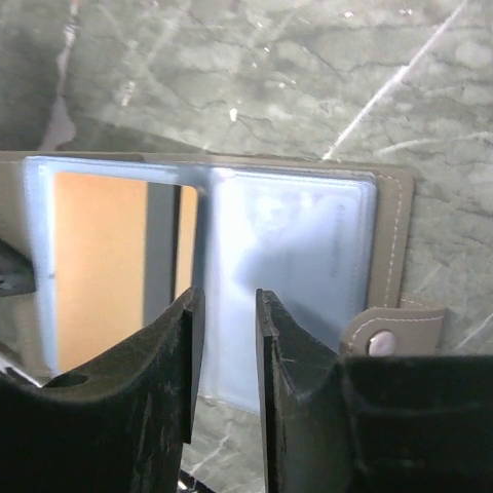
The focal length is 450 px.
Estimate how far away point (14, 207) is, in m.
0.174
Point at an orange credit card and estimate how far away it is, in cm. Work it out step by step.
Pixel: (101, 267)
Endpoints: (54, 272), (191, 272)
Apparent size = 191 - 54 = 137 px
Real size: about 5.6 cm
Distance from the camera = focal length * real size / apparent size = 450 * 5.6 / 137 = 18.4 cm
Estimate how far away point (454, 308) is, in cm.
14.9
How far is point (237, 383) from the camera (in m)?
0.181
